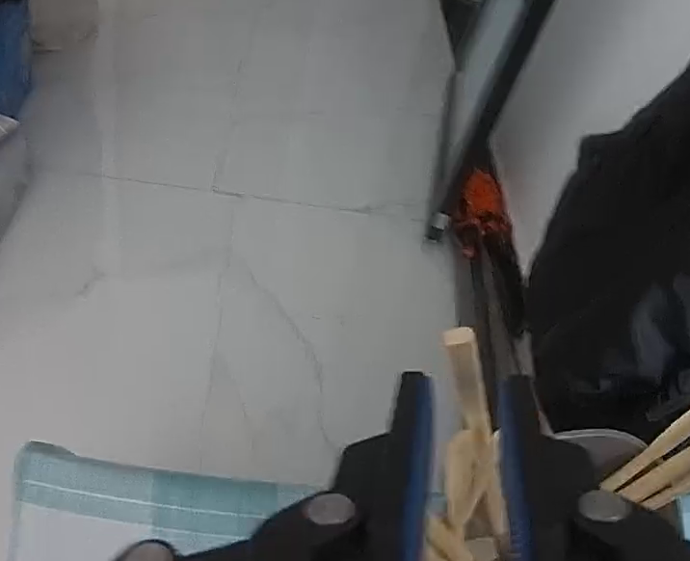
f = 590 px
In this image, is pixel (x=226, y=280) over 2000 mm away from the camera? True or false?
False
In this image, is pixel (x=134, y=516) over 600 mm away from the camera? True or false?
False
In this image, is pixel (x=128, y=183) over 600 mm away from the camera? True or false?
True
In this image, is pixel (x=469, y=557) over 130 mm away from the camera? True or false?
True
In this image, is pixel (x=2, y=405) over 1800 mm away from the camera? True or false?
False
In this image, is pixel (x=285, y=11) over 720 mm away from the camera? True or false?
True
